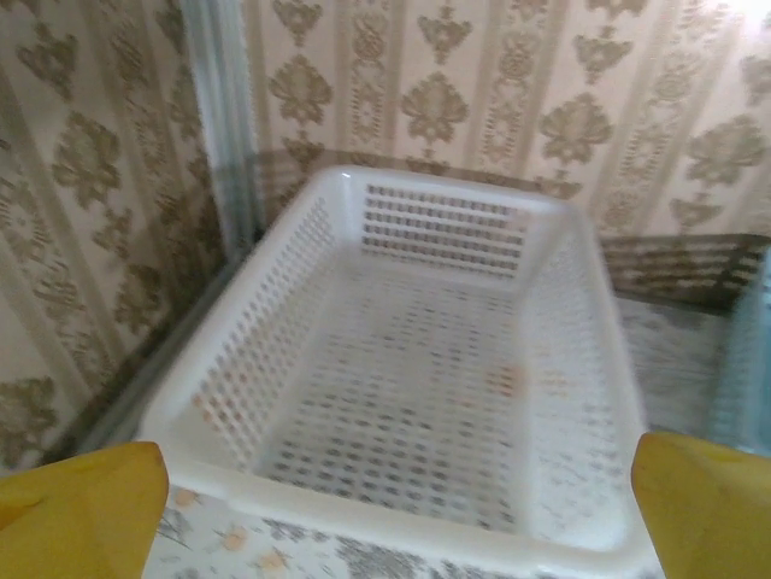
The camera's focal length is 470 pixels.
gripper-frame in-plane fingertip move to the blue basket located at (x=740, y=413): Right by 0.241m, down by 0.145m.
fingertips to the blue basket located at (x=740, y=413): 0.336m.
